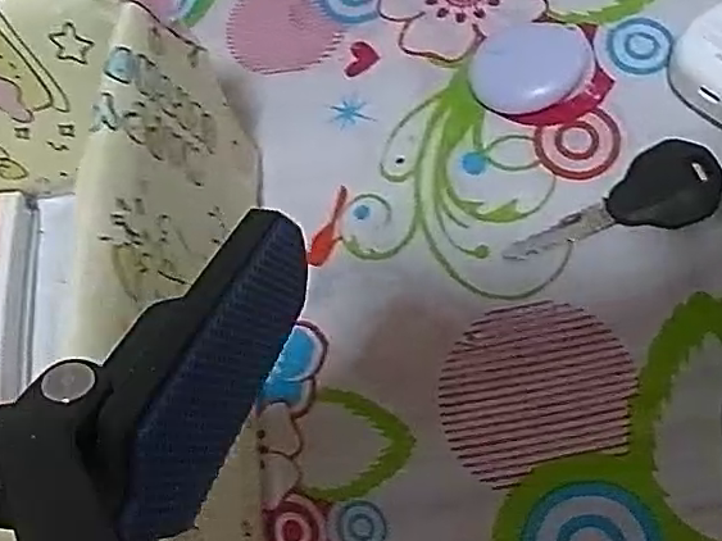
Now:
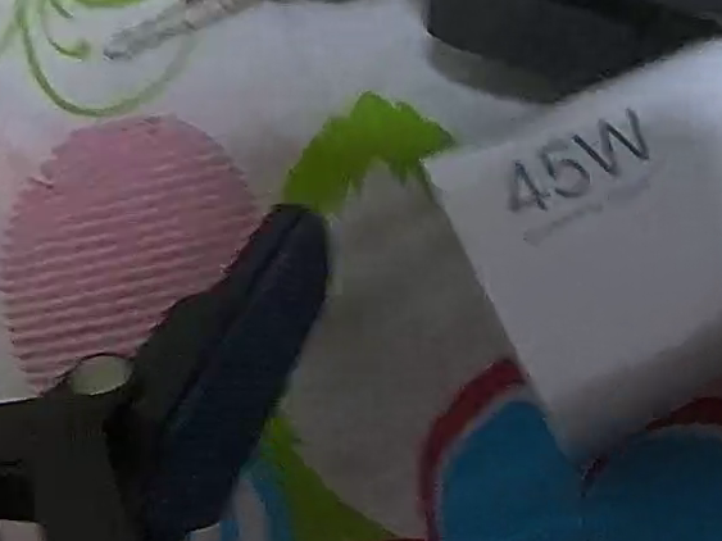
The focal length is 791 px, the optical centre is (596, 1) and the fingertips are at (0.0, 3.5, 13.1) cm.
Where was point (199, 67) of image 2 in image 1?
[577, 269]
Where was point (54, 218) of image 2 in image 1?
[481, 368]
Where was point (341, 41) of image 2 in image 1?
[678, 255]
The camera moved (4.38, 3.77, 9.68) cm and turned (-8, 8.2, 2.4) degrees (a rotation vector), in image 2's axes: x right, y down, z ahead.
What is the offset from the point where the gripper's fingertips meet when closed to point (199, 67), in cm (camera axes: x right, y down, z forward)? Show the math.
Match in image 1: (577, 269)
Lens distortion: too large to triangulate
Depth by eye ≈ 14.5 cm
Right of the camera ≈ -8.0 cm
Down from the camera ≈ 1.3 cm
Offset = (right, down, depth) − fingertips = (-8.0, 1.3, 14.5) − (0.0, 3.5, 13.1) = (-8.0, -2.2, 1.4) cm
Is that point where the fingertips would close? no
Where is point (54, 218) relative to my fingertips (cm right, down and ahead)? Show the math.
Match in image 1: (481, 368)
Lens distortion: too large to triangulate
Depth by eye ≈ 12.2 cm
Right of the camera ≈ -10.5 cm
Down from the camera ≈ 4.2 cm
Offset = (right, down, depth) − fingertips = (-10.5, 4.2, 12.2) − (0.0, 3.5, 13.1) = (-10.5, 0.7, -0.9) cm
Is that point where the fingertips would close? no
